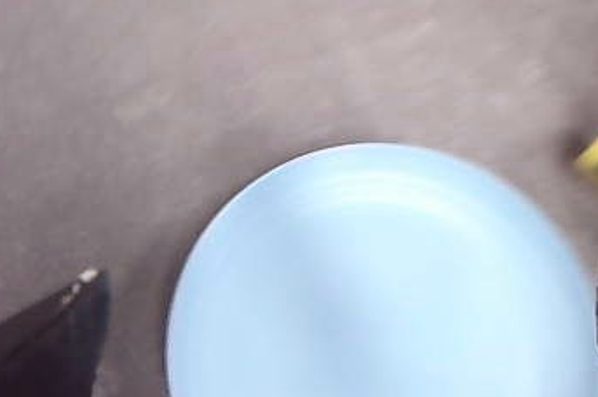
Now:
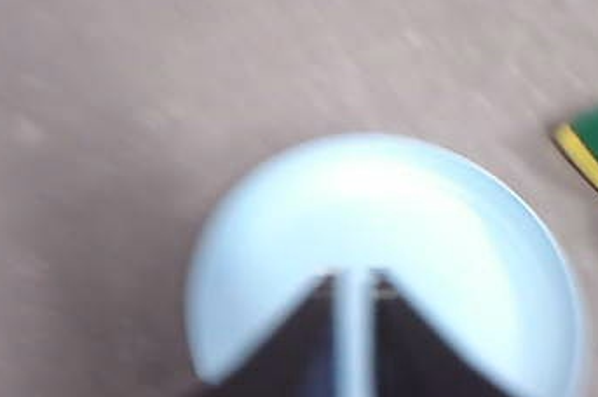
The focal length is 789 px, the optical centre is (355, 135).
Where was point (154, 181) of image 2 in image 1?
[131, 185]
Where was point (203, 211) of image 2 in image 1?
[186, 222]
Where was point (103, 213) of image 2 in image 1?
[72, 221]
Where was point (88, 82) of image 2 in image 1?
[59, 65]
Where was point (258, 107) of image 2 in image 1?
[253, 101]
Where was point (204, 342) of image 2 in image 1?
[183, 382]
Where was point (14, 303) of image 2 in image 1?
out of view
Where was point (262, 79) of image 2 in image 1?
[257, 69]
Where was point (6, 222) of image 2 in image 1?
out of view
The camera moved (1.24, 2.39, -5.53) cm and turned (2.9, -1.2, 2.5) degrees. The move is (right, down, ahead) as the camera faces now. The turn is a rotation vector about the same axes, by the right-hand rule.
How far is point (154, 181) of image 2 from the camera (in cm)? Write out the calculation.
Same point in image 1: (131, 185)
Lens distortion: small
Corrected for the turn = (131, 185) rotated by (-2.9, 1.2, -2.5) degrees = (151, 234)
Disparity in y = 234 - 181 = 53 px
Pixels from centre = 234 - 135 = 99 px
Depth = (focal length * move down - pixels from centre * move ahead) / disparity = (789 * 2.39 - 99 * (-5.53)) / 53 = (1885.71 - (-547.47)) / 53 = 2433.18 / 53 = 45.9 cm
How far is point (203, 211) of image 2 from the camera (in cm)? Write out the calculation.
Same point in image 1: (186, 222)
Lens distortion: small
Corrected for the turn = (186, 222) rotated by (-2.9, 1.2, -2.5) degrees = (207, 269)
Disparity in y = 269 - 211 = 58 px
Pixels from centre = 269 - 135 = 134 px
Depth = (focal length * move down - pixels from centre * move ahead) / disparity = (789 * 2.39 - 134 * (-5.53)) / 58 = (1885.71 - (-741.02)) / 58 = 2626.73 / 58 = 45.3 cm
